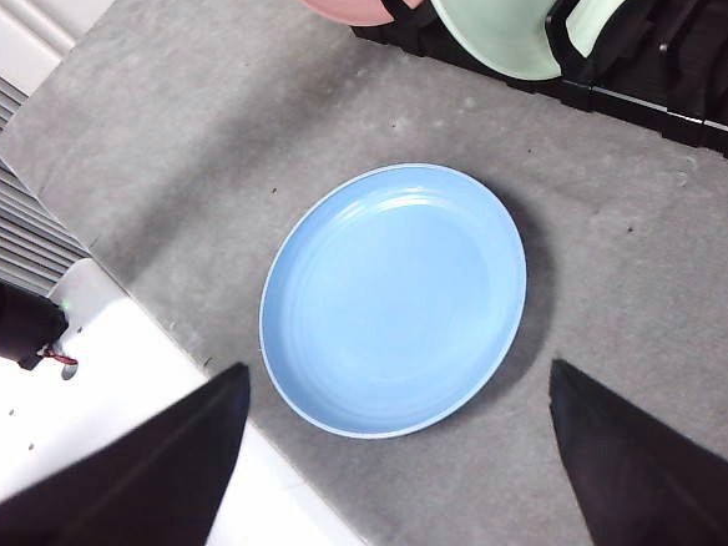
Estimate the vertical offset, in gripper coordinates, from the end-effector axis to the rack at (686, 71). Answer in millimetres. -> 45 millimetres up
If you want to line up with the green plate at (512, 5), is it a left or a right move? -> Right
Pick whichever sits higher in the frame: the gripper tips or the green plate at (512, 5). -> The green plate at (512, 5)
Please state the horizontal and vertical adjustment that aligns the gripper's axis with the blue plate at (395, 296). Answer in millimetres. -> 2 millimetres to the left and 106 millimetres down
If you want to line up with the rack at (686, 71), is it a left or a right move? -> Right
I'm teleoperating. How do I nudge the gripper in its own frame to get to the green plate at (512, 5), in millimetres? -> 80 millimetres to the right, 86 millimetres up and 324 millimetres forward
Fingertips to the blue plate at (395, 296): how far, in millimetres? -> About 275 millimetres
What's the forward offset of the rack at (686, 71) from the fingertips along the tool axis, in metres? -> About 0.271 metres
